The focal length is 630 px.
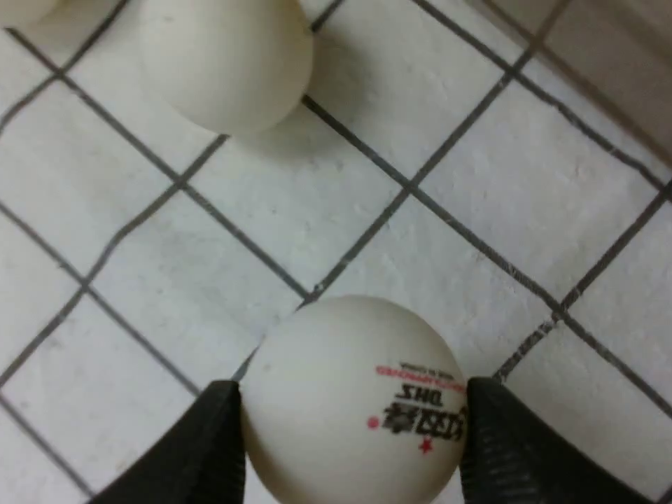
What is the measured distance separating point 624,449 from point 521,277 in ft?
0.157

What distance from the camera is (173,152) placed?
182mm

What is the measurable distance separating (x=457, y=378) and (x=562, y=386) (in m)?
0.063

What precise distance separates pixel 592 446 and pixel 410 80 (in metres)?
0.105

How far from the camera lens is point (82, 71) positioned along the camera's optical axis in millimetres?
190

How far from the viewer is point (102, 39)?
0.191 m

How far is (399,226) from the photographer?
0.556 ft

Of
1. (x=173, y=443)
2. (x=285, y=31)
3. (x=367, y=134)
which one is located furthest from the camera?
(x=367, y=134)

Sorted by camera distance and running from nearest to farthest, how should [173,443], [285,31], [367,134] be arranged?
[173,443], [285,31], [367,134]

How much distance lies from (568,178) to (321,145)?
0.215ft

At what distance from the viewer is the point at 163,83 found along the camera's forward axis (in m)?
0.149

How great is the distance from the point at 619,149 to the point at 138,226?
131 millimetres

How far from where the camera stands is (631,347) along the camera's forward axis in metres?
0.157

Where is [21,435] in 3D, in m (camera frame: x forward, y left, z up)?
(0.176, 0.087, -0.051)

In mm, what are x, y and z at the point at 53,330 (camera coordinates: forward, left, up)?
(179, 80, -22)

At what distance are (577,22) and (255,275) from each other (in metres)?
0.108

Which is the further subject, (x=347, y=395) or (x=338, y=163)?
(x=338, y=163)

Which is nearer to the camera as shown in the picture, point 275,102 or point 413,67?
point 275,102

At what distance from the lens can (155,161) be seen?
182 mm

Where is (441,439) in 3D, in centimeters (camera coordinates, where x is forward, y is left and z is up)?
(9.8, -1.6, -2.9)

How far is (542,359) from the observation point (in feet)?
0.522

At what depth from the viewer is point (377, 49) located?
0.581ft

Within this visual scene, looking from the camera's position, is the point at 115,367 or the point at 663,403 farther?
the point at 115,367
